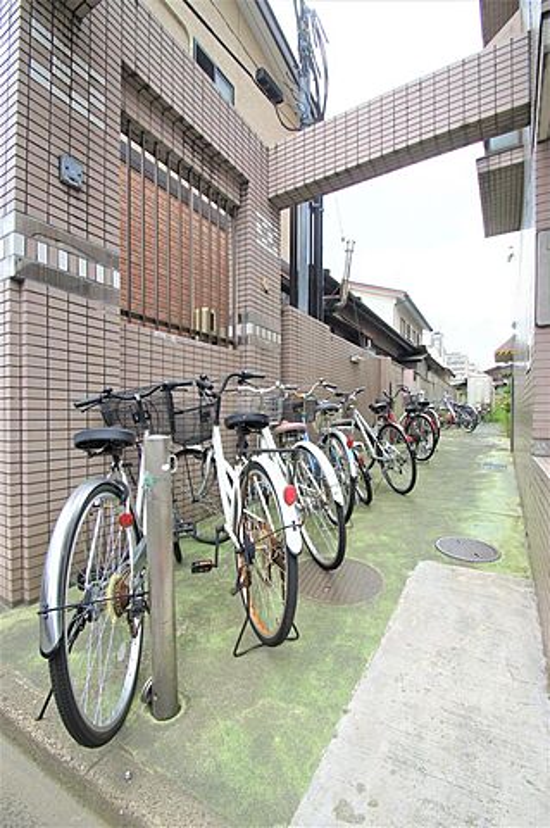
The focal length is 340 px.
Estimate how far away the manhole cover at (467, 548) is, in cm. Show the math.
Edge pixels: (435, 545), (500, 554)
Actual span ≈ 41.2 cm
Span in pixels = √((500 − 435)² + (554 − 545)²) = 66 px
Depth = focal length × actual span ÷ span in pixels = 340 × 41.2 ÷ 66 = 212.2 cm
